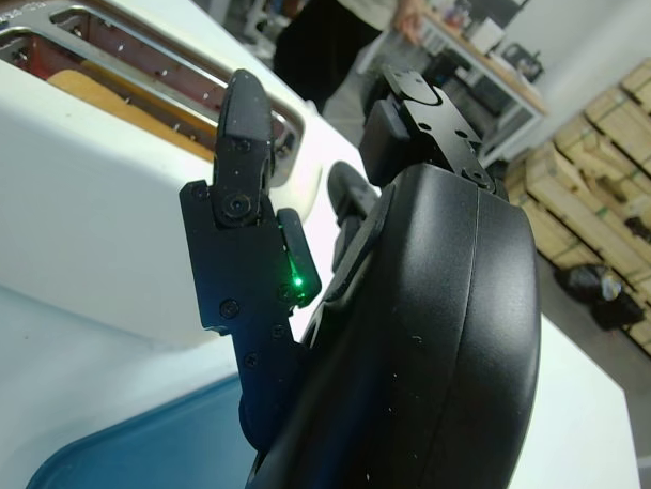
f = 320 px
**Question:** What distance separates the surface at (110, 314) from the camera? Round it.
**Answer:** 21cm.

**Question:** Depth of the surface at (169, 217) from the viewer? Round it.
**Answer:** 15cm.

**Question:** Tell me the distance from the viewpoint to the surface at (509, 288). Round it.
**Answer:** 7cm.

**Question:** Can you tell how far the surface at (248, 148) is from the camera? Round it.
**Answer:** 8cm.

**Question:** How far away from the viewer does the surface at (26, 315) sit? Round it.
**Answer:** 20cm.

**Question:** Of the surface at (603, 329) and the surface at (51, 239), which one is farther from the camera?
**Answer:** The surface at (603, 329).

